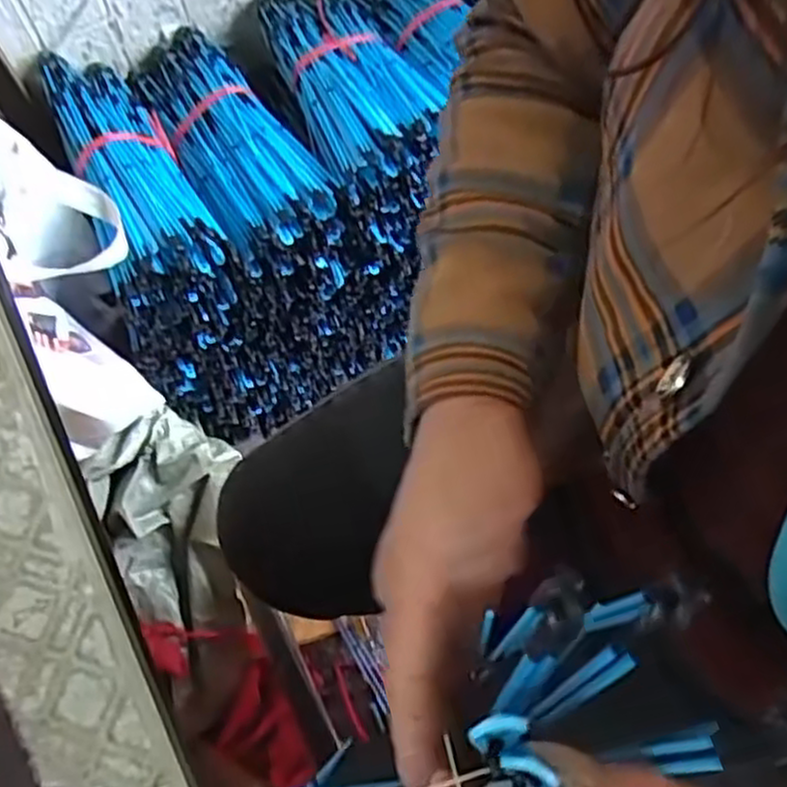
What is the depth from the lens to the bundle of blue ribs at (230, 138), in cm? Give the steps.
Edge pixels: (159, 43), (303, 236)
Physical span across the line of sight ≈ 24.7 cm
Apparent span = √((303 - 159)² + (236 - 43)²) = 241 px
Focal length ≈ 770 px
Depth = focal length · physical span / apparent span = 770 · 24.7 / 241 = 78.9 cm
